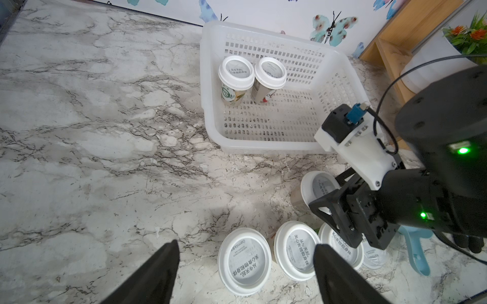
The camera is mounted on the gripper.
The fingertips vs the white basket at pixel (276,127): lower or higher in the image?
Lower.
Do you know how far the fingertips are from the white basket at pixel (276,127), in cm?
33.8
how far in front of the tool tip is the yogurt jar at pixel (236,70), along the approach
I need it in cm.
31.1
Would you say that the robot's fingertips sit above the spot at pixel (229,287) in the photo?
Yes.
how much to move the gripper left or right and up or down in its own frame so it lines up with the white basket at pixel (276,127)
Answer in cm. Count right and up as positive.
7.4, -4.0
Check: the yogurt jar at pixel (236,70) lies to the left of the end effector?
Yes.
